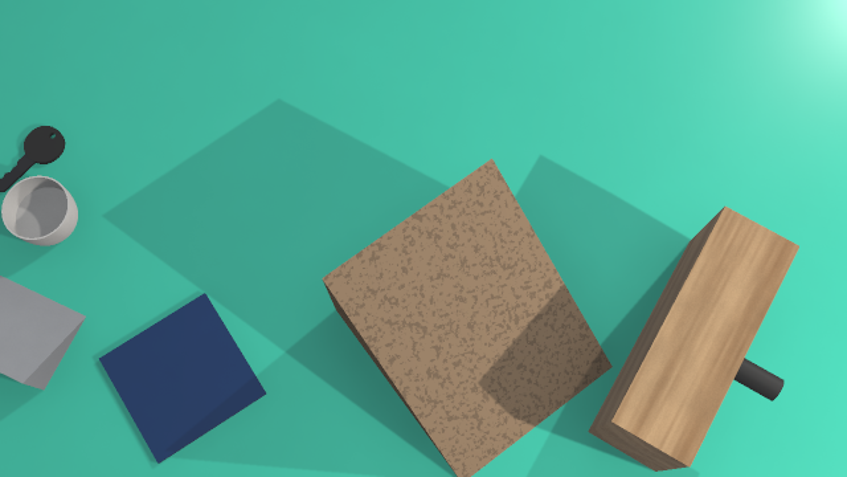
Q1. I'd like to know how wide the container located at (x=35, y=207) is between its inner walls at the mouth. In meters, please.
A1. 0.04 m.

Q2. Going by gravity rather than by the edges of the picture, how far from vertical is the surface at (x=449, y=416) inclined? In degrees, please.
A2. 58°.

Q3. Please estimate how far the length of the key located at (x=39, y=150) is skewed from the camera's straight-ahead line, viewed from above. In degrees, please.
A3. 50°.

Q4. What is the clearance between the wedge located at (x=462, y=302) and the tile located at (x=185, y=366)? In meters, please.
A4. 0.06 m.

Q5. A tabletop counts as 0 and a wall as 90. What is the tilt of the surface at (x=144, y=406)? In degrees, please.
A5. 0°.

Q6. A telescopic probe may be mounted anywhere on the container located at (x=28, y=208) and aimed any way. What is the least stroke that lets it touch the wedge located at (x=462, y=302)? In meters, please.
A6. 0.17 m.

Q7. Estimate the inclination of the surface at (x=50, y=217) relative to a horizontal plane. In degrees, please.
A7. 0°.

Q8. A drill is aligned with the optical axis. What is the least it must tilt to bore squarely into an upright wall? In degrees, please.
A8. 74°.

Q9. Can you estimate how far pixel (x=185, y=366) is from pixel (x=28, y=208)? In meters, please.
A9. 0.14 m.

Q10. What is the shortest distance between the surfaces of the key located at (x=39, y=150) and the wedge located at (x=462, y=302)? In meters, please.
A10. 0.20 m.

